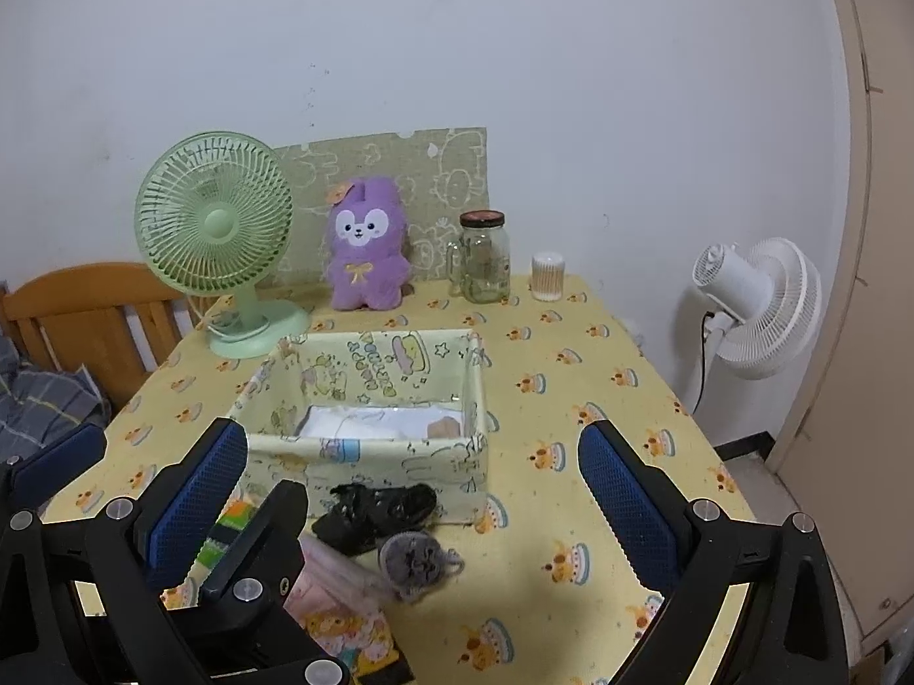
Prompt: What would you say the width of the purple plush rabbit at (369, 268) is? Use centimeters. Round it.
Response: 12 centimeters

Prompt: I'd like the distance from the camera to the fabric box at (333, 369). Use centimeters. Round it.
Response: 40 centimeters

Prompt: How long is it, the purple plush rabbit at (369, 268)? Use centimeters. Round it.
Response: 22 centimeters

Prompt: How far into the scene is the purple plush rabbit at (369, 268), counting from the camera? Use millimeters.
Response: 634 millimeters

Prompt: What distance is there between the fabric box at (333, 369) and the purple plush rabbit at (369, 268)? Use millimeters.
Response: 267 millimeters

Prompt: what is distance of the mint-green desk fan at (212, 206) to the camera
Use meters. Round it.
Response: 0.43 meters

